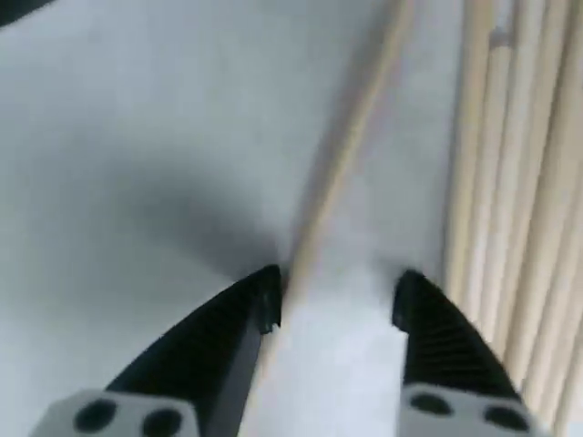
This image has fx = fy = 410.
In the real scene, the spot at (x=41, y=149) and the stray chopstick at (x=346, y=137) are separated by 0.099 m, point to point.
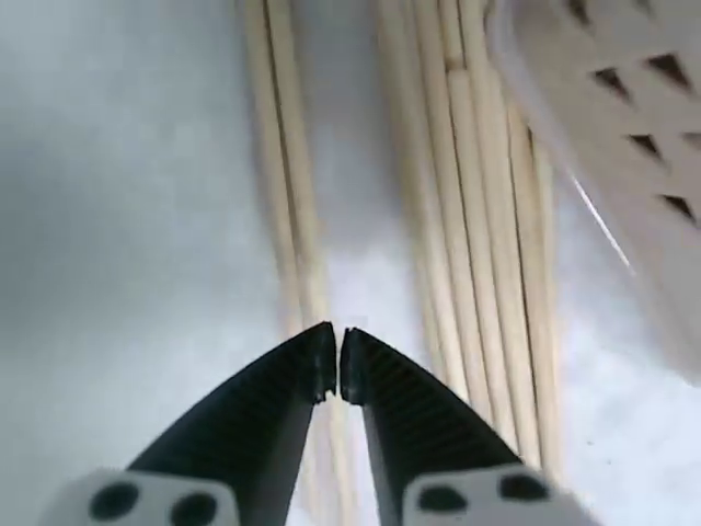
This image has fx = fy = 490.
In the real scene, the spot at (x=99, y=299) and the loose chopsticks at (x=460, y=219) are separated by 0.110 m, point to point.
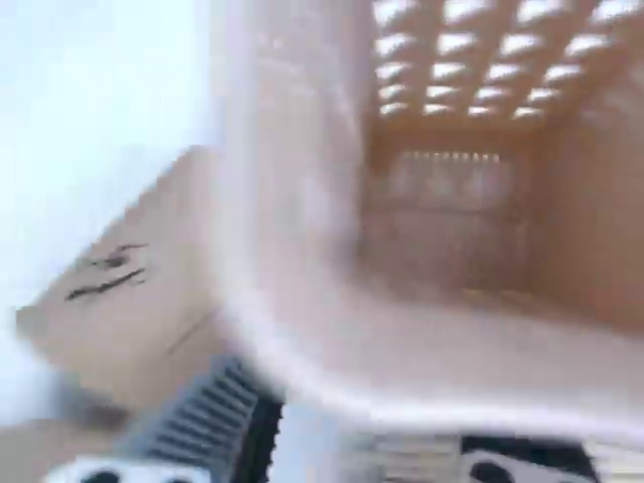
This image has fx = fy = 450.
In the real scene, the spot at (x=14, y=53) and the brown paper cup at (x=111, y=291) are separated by 0.193 m, point to point.
